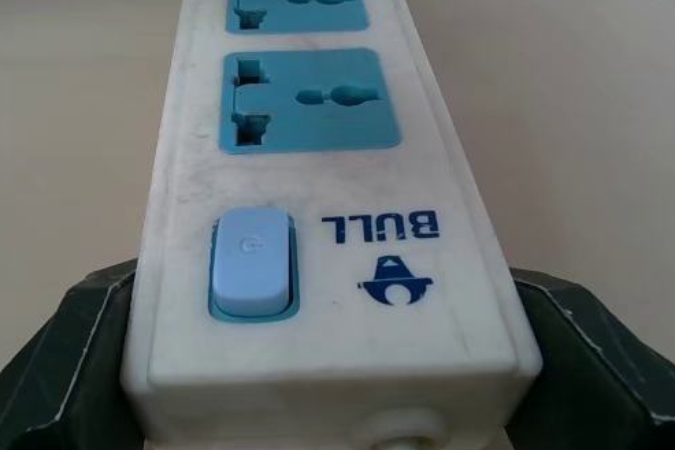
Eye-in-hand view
Please work out how wide the small blue switch is. [m]
around 0.010 metres
How far is the power strip from me, looking through this camera (m)?
around 0.070 metres
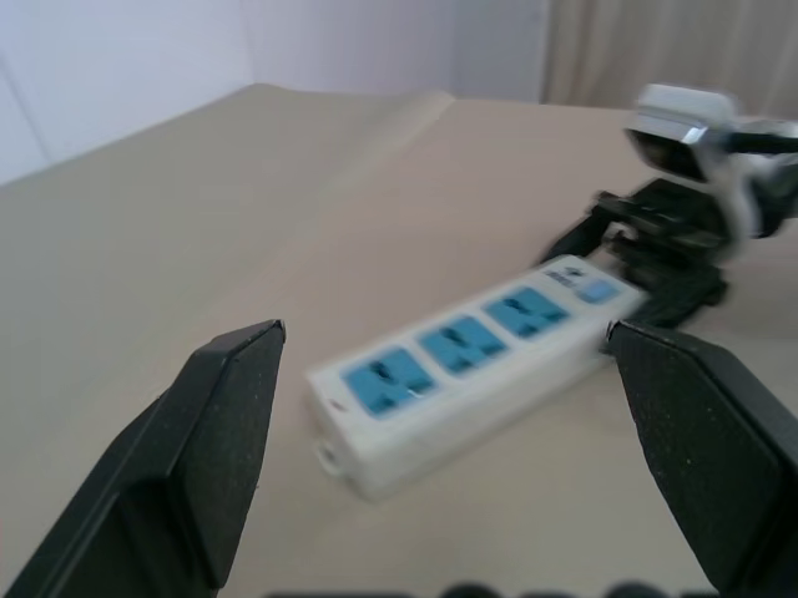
Please work out how wide the power strip is. [m]
around 0.068 metres
How far is the blue switch @ (525, 312) from me, looking through this camera (m)?
around 0.271 metres
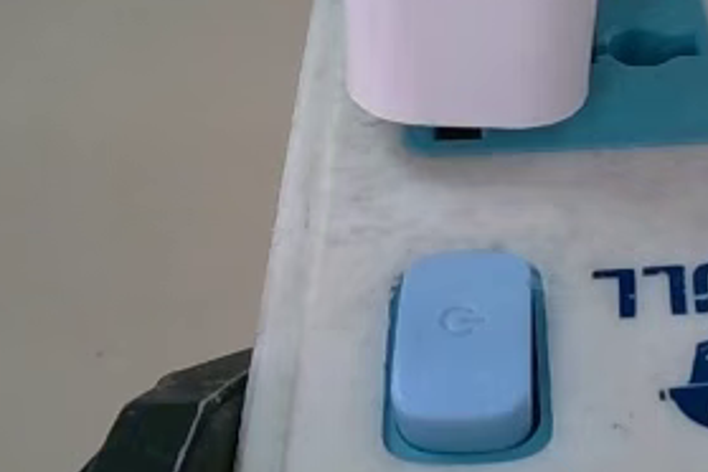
How far is the small blue switch @ (465, 313) from me, looking through this camera (m)?
around 0.078 metres
